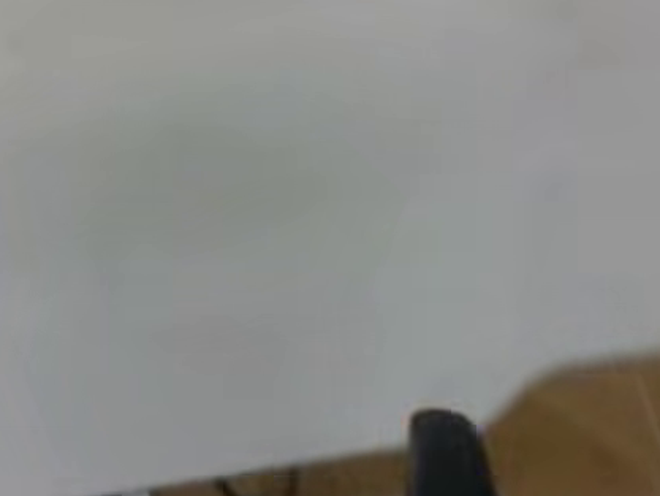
If you stretched a string from point (x=108, y=293) straight to the wooden floor at pixel (x=624, y=485), how long would it be?
a: 184 centimeters
b: 97 centimeters
=> b
Which of these two is further from the camera: the wooden floor at pixel (x=624, y=485), point (x=584, y=181)?
a: point (x=584, y=181)
b: the wooden floor at pixel (x=624, y=485)
=> b
please estimate depth for point (x=108, y=293)
a: 24 centimeters
b: 48 centimeters
=> b
How long would a straight line from point (x=584, y=181) to point (x=491, y=32) be?
a: 4 centimeters
b: 2 centimeters
c: 9 centimeters
=> c
Say the depth of point (x=143, y=224).
a: 82 centimeters
b: 49 centimeters
=> b
Let me know the depth of point (x=0, y=100).
a: 51 centimeters
b: 24 centimeters
=> a
